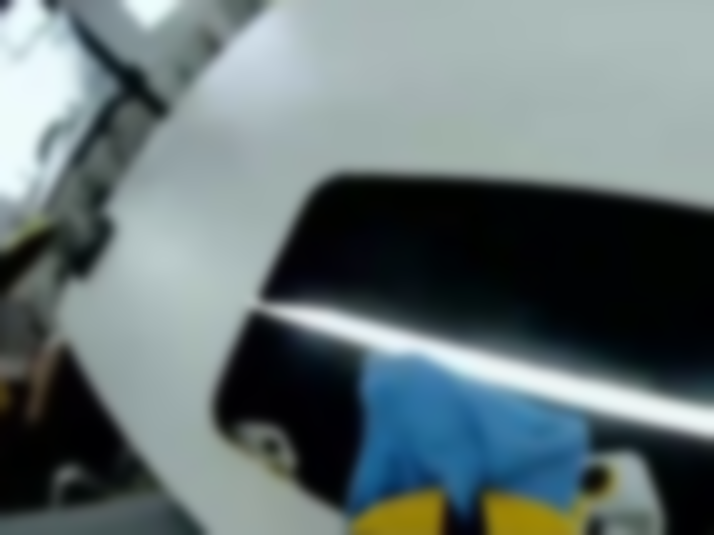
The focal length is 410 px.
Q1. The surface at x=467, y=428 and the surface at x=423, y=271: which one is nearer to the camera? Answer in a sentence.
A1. Between the surface at x=467, y=428 and the surface at x=423, y=271, the one more in the foreground is the surface at x=467, y=428.

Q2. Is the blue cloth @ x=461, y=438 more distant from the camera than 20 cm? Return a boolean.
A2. False

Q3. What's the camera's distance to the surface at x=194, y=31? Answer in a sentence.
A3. The camera's distance to the surface at x=194, y=31 comes out to 396.2 cm.

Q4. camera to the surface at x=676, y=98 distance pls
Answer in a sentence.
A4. In this image, the depth of the surface at x=676, y=98 is roughly 15.2 cm.

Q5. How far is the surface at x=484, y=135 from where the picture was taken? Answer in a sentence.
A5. Seen from the camera, the surface at x=484, y=135 lies at a depth of 20.2 cm.

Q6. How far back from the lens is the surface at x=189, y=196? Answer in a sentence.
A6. The surface at x=189, y=196 is at a depth of 36.5 cm.

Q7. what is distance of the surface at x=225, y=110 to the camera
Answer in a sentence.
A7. The camera sees the surface at x=225, y=110 at a depth of 44.8 cm.

